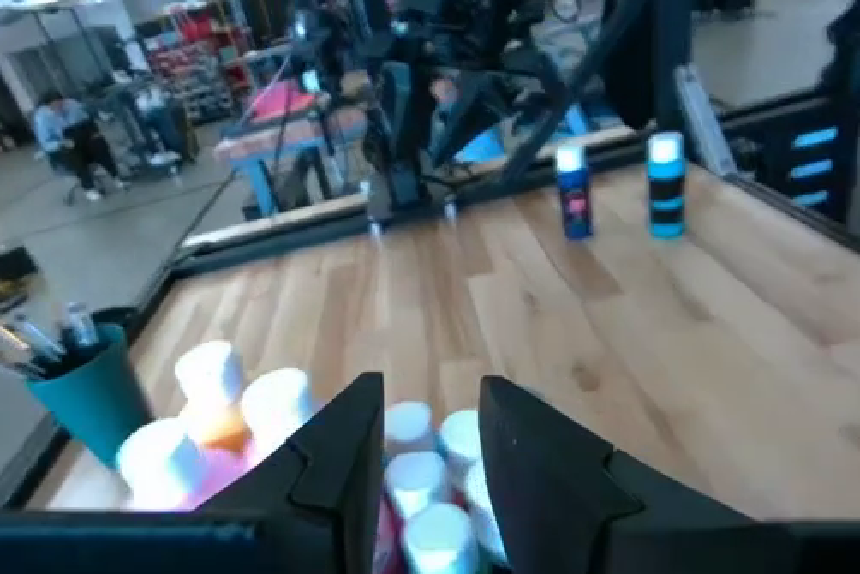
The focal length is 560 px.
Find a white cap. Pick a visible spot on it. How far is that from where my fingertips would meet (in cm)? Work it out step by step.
Where the fingertips would meet: pixel (435, 410), depth ~ 11.0 cm
White cap: pixel (439, 540), depth ~ 21.3 cm
Ahead = object depth - fingertip depth = 21.3 - 11.0 = 10.3 cm
Right of the fingertips ~ 1.1 cm
Down from the fingertips ~ 6.9 cm
Straight-line distance = sqrt(ahead**2 + right**2 + down**2) = sqrt(10.3**2 + 1.1**2 + 6.9**2) = 12.4 cm
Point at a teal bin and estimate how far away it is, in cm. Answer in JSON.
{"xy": [96, 403], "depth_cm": 43.4}
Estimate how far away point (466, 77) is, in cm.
43.6
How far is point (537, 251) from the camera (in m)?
0.614
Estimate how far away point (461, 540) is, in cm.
21.3
